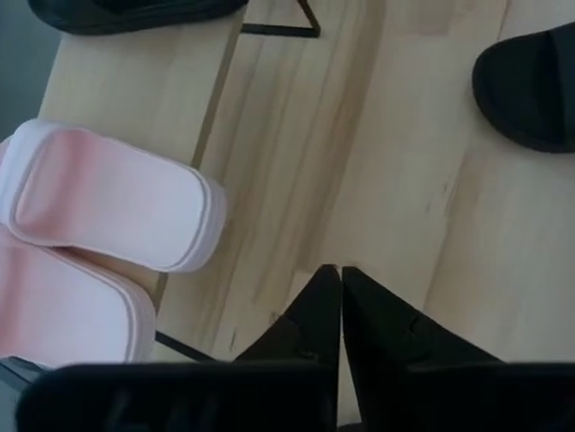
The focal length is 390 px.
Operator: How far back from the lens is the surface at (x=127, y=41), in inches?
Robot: 13.6in
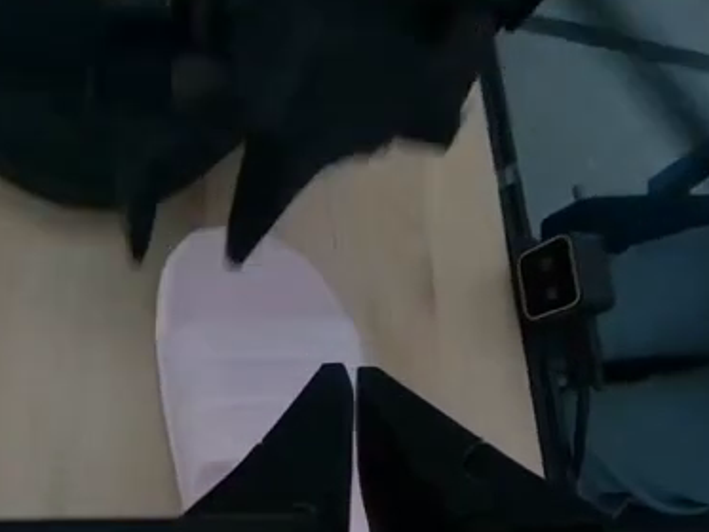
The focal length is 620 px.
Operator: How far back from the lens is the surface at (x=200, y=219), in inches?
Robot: 13.4in
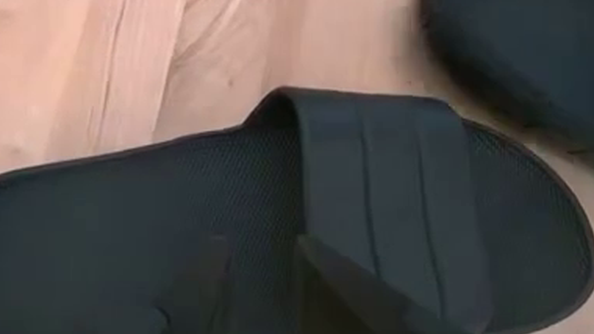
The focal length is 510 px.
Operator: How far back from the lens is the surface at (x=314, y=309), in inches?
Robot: 3.8in
